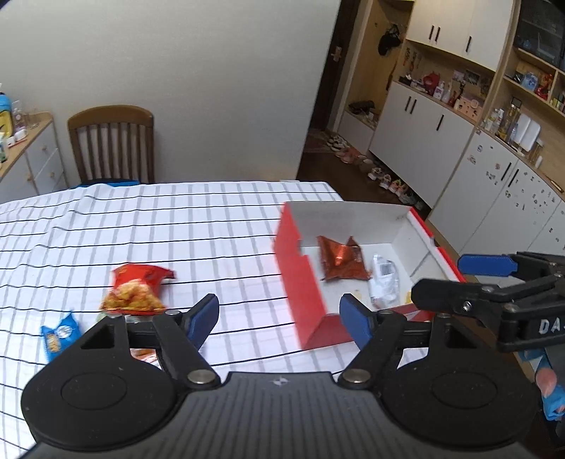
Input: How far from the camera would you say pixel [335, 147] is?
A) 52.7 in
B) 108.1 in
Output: B)
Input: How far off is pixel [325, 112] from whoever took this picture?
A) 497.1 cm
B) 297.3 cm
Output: B)
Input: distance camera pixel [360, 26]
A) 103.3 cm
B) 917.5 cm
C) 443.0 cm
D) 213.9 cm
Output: D)
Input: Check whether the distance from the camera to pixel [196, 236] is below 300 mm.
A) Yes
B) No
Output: B)
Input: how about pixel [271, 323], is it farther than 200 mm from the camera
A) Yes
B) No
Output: A)
